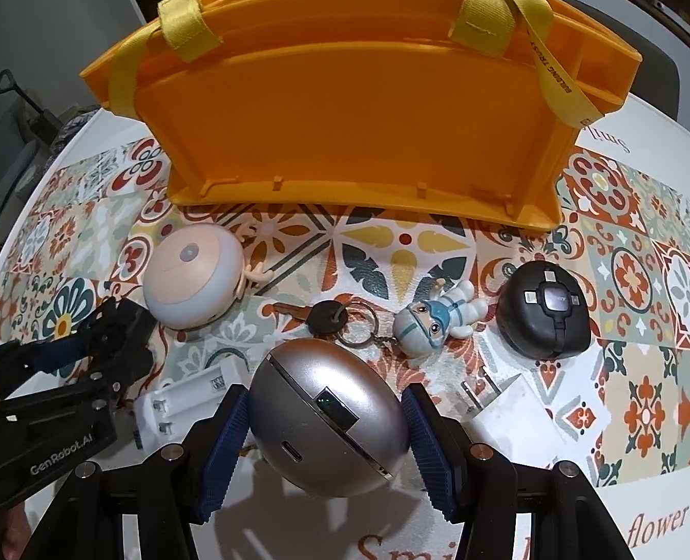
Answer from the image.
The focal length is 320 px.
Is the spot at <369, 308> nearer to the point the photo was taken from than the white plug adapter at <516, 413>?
no
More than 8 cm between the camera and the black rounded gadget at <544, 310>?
yes
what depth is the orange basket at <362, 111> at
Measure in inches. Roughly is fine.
6 in
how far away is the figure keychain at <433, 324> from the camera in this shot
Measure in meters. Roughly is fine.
0.14 m
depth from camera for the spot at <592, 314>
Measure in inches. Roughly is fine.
6 in
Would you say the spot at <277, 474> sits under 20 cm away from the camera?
yes
